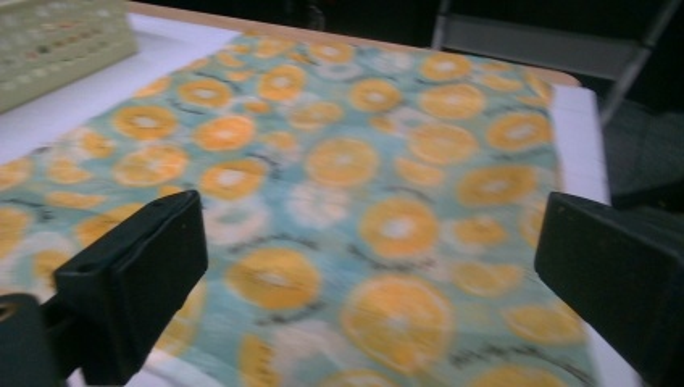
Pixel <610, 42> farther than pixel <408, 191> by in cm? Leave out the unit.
108.2
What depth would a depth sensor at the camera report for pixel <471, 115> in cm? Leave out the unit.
29.7
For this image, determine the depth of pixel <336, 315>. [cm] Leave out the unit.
17.2
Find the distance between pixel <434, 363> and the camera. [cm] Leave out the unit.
15.0
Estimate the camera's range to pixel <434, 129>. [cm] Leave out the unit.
28.5
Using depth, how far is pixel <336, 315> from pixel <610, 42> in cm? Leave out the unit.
165.9
